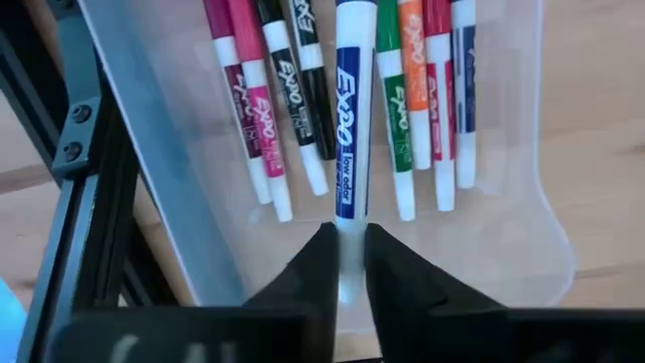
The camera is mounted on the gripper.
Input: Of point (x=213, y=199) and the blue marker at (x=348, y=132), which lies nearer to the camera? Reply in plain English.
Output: The blue marker at (x=348, y=132) is closer to the camera.
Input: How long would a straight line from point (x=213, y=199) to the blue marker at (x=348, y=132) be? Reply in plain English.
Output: I'd say 0.139 m.
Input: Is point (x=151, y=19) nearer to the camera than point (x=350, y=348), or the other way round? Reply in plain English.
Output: Point (x=151, y=19) sits closer.
